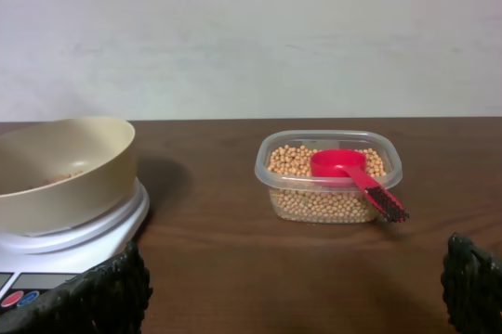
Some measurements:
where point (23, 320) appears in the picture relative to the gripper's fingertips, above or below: below
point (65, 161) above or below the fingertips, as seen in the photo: above
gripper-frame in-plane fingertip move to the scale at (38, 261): 24.0 centimeters left, then 13.1 centimeters down
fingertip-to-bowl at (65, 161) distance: 39.8 centimeters
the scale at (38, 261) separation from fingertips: 31.1 centimeters
